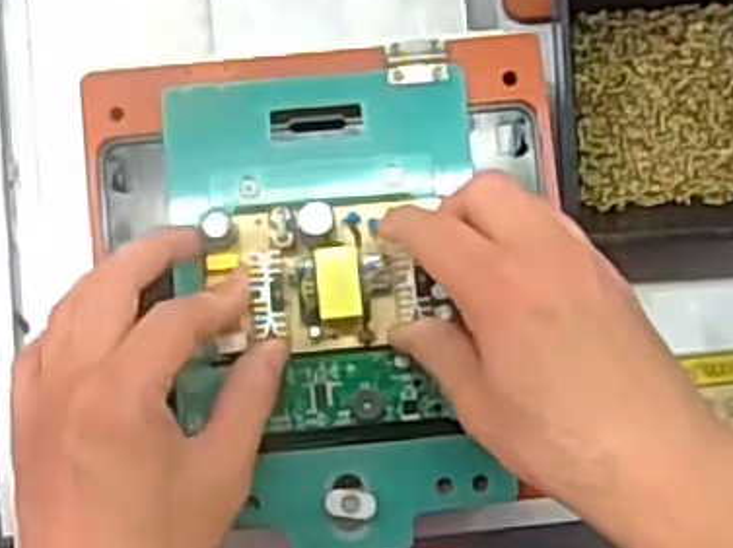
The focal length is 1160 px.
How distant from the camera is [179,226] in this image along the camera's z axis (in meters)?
0.468

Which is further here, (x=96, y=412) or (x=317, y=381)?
(x=317, y=381)

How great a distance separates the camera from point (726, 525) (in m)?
0.365

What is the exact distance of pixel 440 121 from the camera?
1.623ft

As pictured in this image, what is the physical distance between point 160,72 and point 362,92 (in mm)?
88

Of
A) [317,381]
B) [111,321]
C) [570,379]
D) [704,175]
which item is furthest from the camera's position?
[704,175]

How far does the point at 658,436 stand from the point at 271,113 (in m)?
0.220

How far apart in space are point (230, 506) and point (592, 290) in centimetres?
15.5

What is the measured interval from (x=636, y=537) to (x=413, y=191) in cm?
18.0

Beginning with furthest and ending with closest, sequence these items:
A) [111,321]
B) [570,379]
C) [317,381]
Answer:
[317,381], [111,321], [570,379]

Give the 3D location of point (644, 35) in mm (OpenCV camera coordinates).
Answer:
(135, -115, 561)

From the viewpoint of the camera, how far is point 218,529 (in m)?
0.423

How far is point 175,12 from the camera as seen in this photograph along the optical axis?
0.574 meters

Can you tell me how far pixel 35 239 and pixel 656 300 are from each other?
0.300 meters

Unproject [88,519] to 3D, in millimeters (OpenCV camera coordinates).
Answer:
(-96, 85, 400)

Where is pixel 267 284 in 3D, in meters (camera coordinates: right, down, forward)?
(-0.039, 0.004, 0.458)

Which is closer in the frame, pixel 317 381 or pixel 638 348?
pixel 638 348

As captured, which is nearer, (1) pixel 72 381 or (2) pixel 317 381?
(1) pixel 72 381

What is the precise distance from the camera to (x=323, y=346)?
478 millimetres

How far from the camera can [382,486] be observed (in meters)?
0.475

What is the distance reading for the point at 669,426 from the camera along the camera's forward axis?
1.250ft

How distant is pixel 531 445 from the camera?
0.390m

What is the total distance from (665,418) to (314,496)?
0.522 feet
